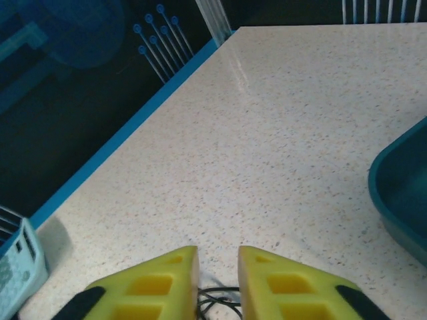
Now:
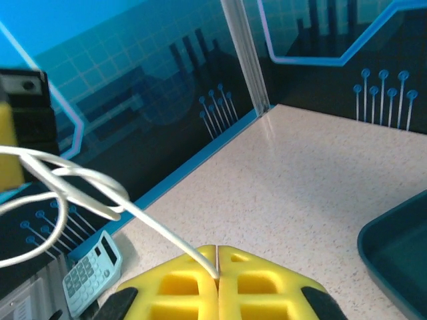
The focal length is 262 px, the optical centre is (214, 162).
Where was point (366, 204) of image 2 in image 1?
[370, 128]
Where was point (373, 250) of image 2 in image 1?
[391, 192]
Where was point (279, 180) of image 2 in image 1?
[247, 116]
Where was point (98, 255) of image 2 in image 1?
[19, 251]
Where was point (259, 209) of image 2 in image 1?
[223, 159]
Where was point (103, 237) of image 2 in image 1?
[24, 227]
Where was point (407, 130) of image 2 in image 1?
[415, 22]
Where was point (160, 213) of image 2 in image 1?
[99, 183]
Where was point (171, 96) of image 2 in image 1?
[90, 24]
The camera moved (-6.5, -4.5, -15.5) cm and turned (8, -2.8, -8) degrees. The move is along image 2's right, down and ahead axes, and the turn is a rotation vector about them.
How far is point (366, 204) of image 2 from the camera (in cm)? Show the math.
In image 1: (370, 128)
Lens distortion: small
With the camera's turn undone = (370, 128) rotated by (-8, 2.8, 8) degrees = (388, 188)
Shift in x = 388 - 366 = 22 px
Pixels from centre = 388 - 214 = 174 px
Depth = (focal length * move right - pixels from centre * move ahead) / shift = (262 * (-6.5) - 174 * (-15.5)) / 22 = (-1703 - (-2697)) / 22 = 994 / 22 = 45.2 cm
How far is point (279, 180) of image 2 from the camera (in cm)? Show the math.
In image 1: (247, 116)
Lens distortion: small
With the camera's turn undone = (247, 116) rotated by (-8, 2.8, 8) degrees = (263, 159)
Shift in y = 159 - 180 = -21 px
Pixels from centre = 159 - 162 = -3 px
Depth = (focal length * move down - pixels from centre * move ahead) / shift = (262 * (-4.5) - (-3) * (-15.5)) / (-21) = (-1179 - 46.5) / (-21) = -1225.5 / (-21) = 58.4 cm
